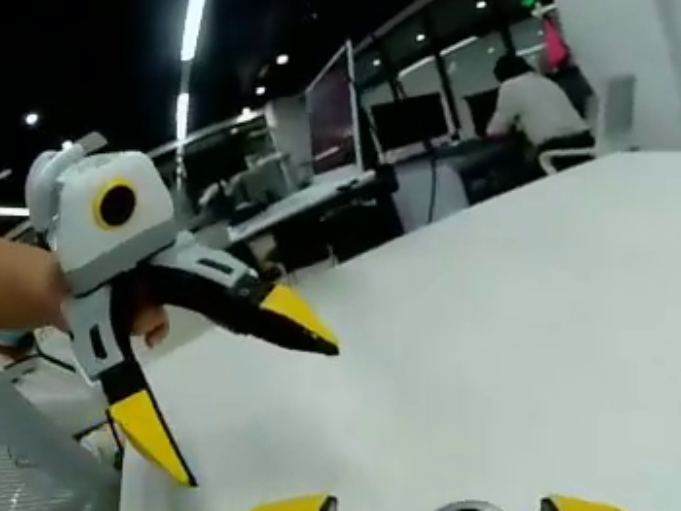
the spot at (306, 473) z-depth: 22cm
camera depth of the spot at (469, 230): 59cm
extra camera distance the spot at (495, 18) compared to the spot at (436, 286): 260cm
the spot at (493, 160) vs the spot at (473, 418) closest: The spot at (473, 418)
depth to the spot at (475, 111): 315cm
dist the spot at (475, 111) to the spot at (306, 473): 341cm
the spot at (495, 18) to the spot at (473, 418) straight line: 379cm
